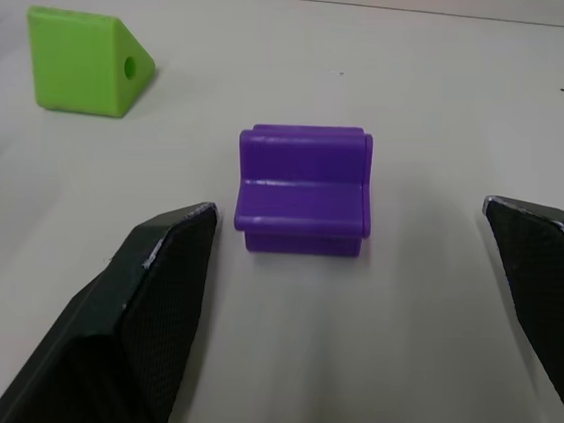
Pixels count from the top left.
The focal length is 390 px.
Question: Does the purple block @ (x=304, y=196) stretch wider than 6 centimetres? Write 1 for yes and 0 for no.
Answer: 0

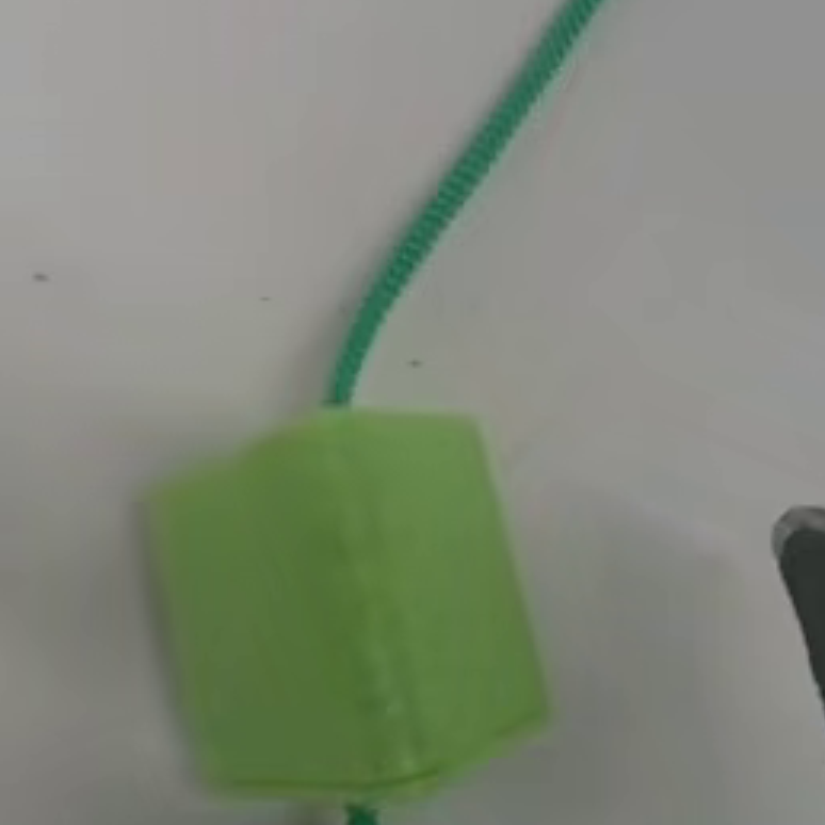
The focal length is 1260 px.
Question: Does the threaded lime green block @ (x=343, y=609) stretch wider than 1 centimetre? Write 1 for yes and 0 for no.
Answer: 1

